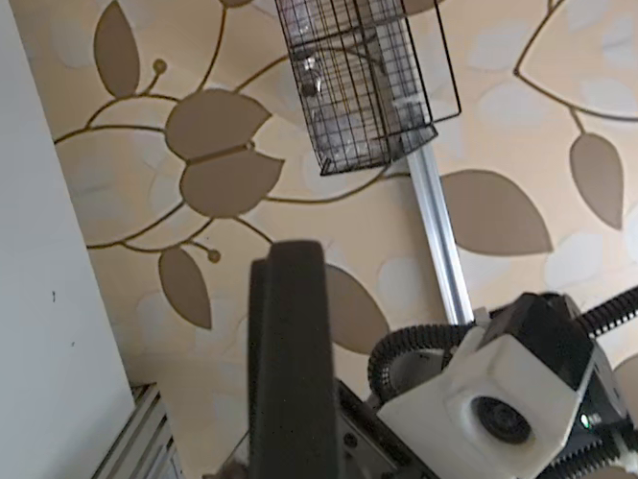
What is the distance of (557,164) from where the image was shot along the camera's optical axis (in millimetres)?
738

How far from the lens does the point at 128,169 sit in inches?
31.48

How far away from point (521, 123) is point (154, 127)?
1.437 feet

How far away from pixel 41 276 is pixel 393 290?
40.3cm

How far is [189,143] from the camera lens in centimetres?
78.3

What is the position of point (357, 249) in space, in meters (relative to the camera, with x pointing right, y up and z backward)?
(0.045, -0.006, -0.795)

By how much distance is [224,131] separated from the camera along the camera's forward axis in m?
0.77

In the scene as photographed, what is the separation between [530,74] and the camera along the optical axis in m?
0.71

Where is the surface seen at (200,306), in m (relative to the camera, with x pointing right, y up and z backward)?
(-0.155, -0.076, -0.844)

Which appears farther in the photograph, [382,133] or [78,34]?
[78,34]

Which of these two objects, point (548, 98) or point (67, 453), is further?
point (548, 98)

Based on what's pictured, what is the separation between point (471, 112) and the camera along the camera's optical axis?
0.73 m

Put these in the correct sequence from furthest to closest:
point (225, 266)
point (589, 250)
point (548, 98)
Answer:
1. point (225, 266)
2. point (589, 250)
3. point (548, 98)

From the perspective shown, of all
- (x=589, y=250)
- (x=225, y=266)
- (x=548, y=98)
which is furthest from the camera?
(x=225, y=266)

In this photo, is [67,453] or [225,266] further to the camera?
[225,266]

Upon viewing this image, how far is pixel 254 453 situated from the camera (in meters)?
0.07

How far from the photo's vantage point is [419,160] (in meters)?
0.72

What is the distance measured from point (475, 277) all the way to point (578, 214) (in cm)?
13.6

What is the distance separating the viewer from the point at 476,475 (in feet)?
0.84

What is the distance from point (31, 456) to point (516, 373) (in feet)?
1.74

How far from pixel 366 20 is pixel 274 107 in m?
0.16

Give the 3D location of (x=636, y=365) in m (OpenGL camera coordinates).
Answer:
(0.372, -0.131, -0.799)

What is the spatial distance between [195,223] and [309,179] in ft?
0.51
